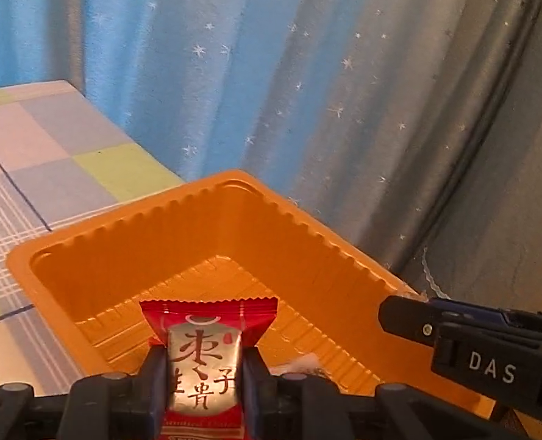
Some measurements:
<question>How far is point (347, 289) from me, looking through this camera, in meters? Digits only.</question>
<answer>0.341</answer>
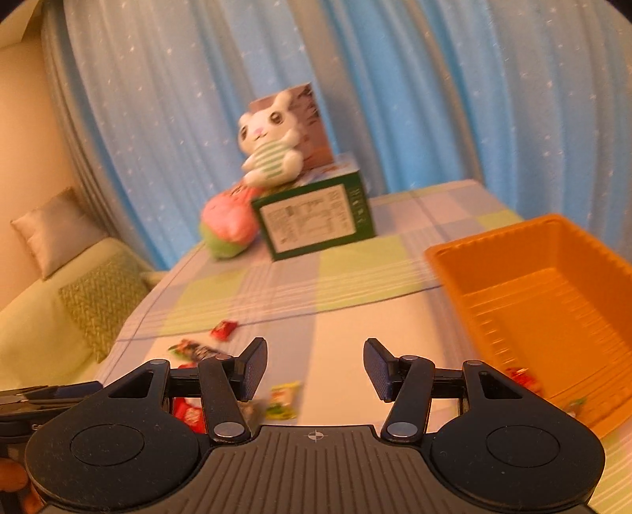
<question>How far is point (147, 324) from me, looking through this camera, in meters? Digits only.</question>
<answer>0.522</answer>
